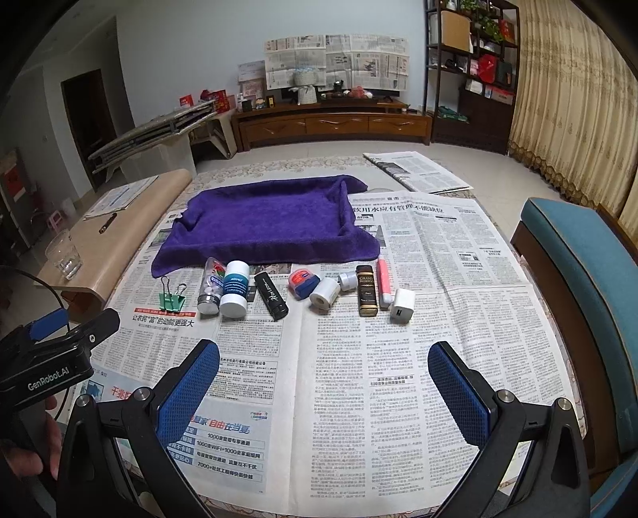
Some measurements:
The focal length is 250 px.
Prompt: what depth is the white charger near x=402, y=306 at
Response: Looking through the camera, the white charger near x=402, y=306 is about 0.274 metres away.

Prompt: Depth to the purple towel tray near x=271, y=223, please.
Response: The distance from the camera to the purple towel tray near x=271, y=223 comes out to 0.437 metres.

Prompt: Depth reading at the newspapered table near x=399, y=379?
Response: Seen from the camera, the newspapered table near x=399, y=379 lies at a depth of 0.240 metres.

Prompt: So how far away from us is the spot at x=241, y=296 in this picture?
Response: The range from the camera to the spot at x=241, y=296 is 0.295 metres.

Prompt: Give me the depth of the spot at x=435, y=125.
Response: The distance between the lens and the spot at x=435, y=125 is 1.866 metres.

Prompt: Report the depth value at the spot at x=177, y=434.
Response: Along the camera's viewing axis, the spot at x=177, y=434 is 0.060 metres out.

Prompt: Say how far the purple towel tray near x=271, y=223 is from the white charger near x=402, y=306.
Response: The distance separating the purple towel tray near x=271, y=223 and the white charger near x=402, y=306 is roughly 0.278 metres.

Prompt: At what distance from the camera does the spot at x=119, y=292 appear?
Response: The spot at x=119, y=292 sits 0.349 metres from the camera.

